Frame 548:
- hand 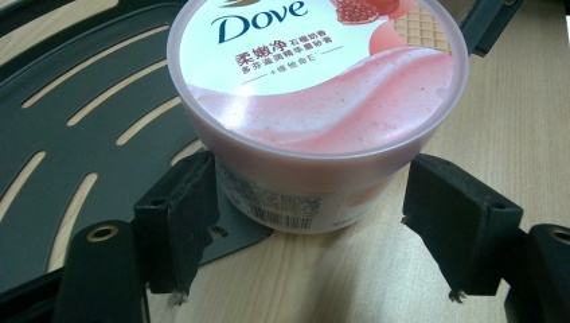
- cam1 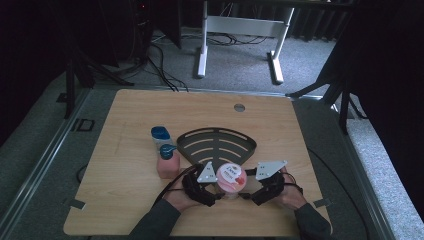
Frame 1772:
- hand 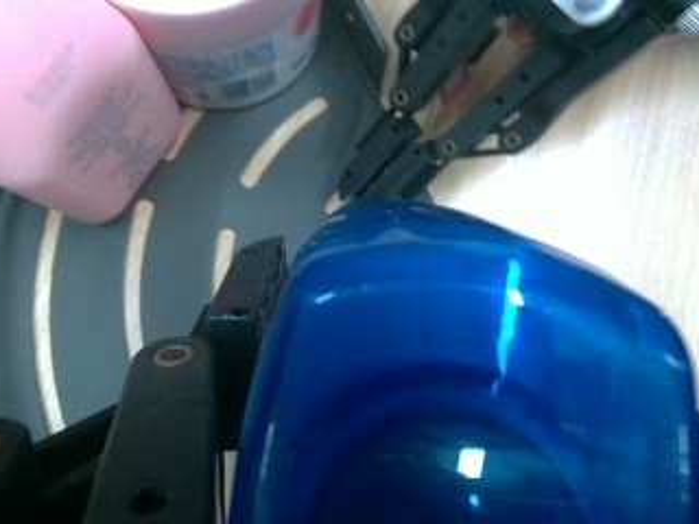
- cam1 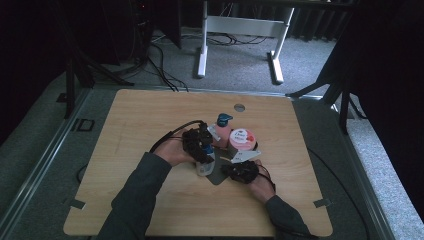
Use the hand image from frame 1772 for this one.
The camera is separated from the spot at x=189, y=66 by 0.180 m.
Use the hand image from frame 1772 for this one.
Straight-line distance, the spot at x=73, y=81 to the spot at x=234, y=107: 0.088 m.
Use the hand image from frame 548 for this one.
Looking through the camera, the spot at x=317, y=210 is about 0.091 m away.
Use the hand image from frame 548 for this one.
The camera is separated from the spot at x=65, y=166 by 0.173 m.
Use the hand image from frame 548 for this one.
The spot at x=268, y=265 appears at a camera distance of 0.141 m.
